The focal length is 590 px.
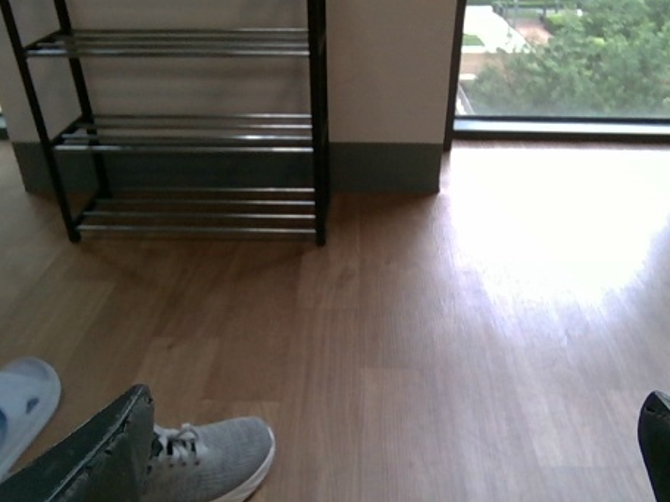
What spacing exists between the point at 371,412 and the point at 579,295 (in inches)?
17.17

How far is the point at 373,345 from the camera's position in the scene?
2.780 ft

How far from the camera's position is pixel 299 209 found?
3.970 feet

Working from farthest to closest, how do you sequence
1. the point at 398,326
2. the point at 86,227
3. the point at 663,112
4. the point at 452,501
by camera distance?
the point at 663,112, the point at 86,227, the point at 398,326, the point at 452,501

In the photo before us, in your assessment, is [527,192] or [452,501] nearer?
[452,501]

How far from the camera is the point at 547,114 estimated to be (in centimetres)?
158.1

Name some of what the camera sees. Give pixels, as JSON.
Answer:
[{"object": "bright window", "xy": [614, 18]}]

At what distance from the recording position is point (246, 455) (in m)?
0.618

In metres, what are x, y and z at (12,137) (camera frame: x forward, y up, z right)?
(1.257, 0.239, -0.681)

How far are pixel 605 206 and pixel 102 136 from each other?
3.446ft

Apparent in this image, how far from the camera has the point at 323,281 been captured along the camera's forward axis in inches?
39.05

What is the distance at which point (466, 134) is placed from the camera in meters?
1.570

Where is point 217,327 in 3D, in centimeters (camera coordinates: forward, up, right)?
(89.3, -11.7, -17.9)

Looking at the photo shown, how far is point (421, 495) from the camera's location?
2.070ft

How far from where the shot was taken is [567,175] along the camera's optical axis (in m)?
1.347

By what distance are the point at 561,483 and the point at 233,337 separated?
1.592 ft

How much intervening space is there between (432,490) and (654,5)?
1356 mm

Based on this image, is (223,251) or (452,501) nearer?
(452,501)
